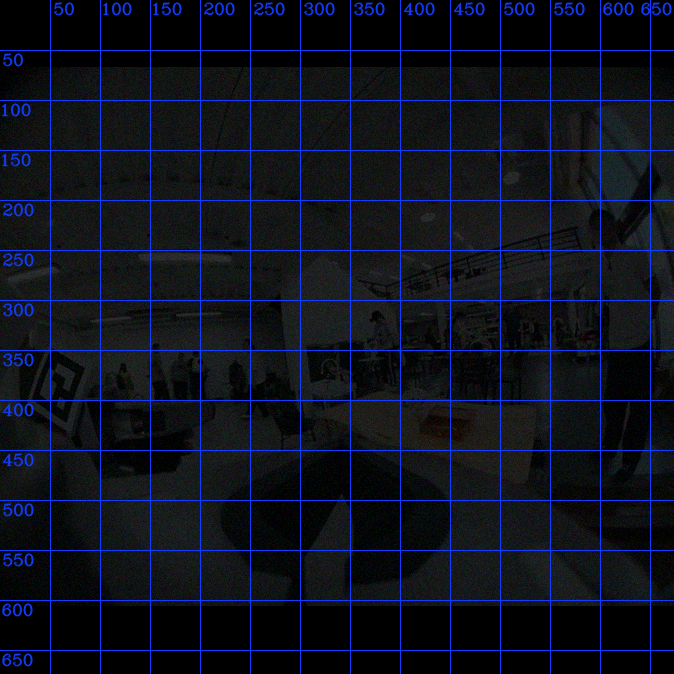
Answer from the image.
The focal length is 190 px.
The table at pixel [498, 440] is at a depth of 2 feet.
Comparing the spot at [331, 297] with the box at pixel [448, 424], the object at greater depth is the spot at [331, 297].
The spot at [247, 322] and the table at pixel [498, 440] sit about 19 feet from each other.
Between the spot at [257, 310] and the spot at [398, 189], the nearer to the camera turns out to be the spot at [398, 189].
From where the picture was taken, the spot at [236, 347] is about 17 feet away.
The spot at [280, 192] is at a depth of 5 feet.
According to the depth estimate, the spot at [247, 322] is 18 feet from the camera.
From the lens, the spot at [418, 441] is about 3 feet away.
